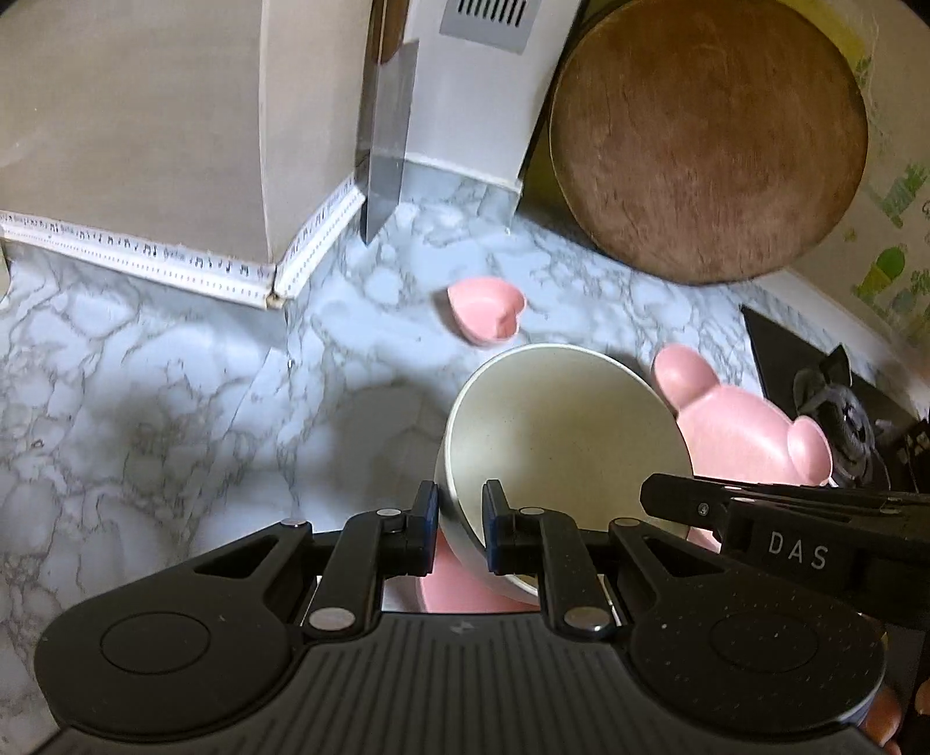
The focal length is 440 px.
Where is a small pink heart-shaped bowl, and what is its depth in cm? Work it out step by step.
Pixel: (485, 311)
Edge pixels: (454, 317), (526, 302)
Size in the image = √((526 - 454)² + (317 - 302)²) = 74 px
Real size ≈ 6.7 cm
Depth = focal length × real size / size in the image = 440 × 6.7 / 74 = 39.8 cm
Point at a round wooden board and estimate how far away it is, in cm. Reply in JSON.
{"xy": [705, 140], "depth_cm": 33.3}
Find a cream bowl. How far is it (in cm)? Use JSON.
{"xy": [558, 441], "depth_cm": 20.3}
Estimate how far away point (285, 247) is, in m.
0.281
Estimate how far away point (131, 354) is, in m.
0.287
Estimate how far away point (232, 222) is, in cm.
24.2
